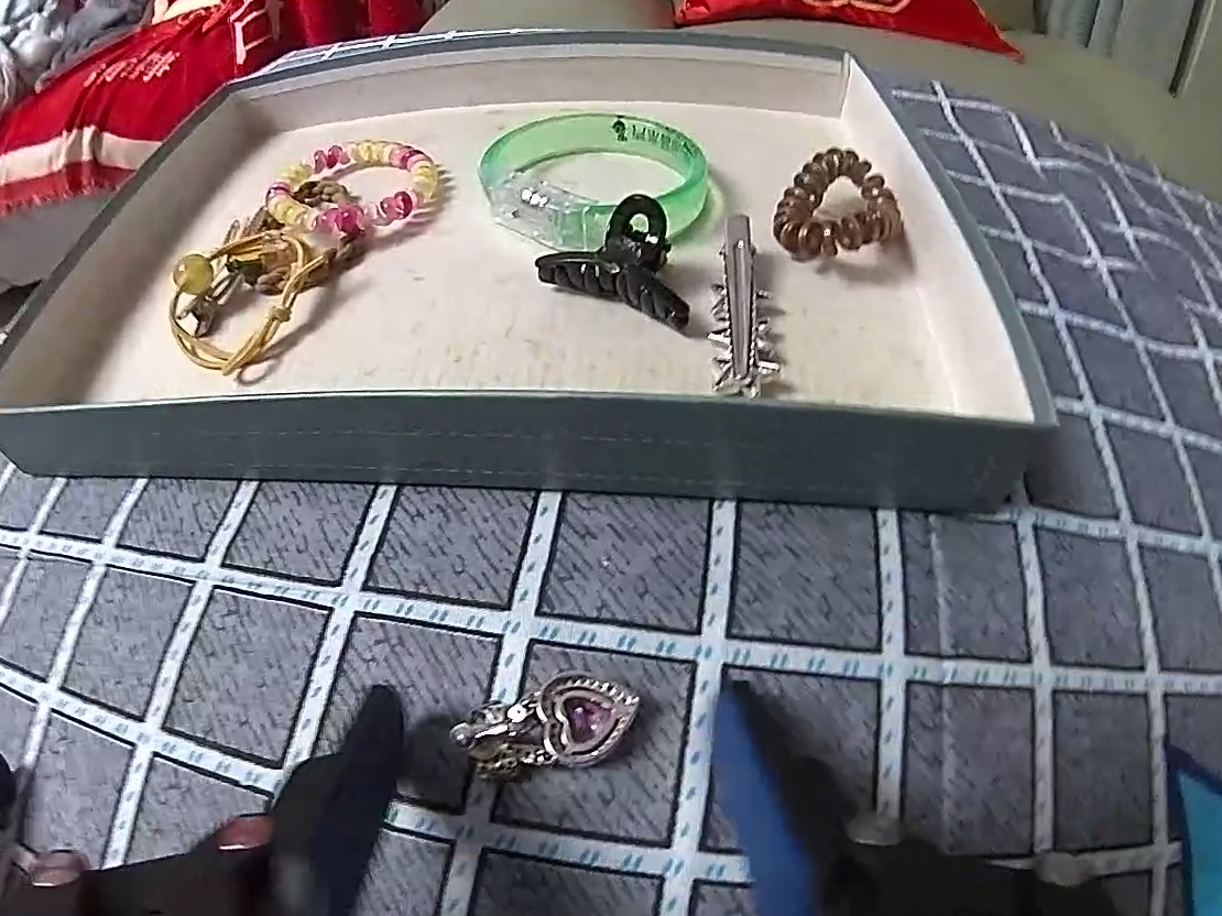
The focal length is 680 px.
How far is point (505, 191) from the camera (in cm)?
19.0
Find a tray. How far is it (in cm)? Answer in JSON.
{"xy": [436, 367], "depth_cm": 17.2}
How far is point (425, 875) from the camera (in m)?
0.113
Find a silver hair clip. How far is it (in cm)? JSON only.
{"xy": [576, 720], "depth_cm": 12.4}
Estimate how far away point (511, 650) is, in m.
0.135
